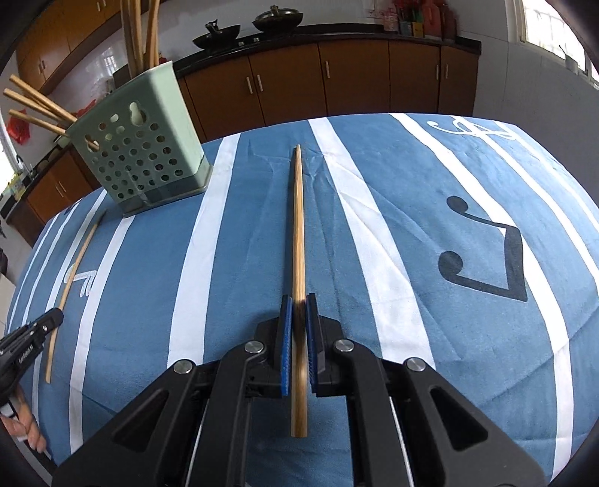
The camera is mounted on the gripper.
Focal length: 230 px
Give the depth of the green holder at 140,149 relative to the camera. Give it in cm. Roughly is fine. 17
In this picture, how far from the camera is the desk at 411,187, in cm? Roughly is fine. 19
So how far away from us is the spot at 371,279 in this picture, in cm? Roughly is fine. 14
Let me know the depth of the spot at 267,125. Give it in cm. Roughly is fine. 124
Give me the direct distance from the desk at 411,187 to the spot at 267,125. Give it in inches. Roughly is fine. 50
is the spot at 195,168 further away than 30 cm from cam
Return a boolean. False
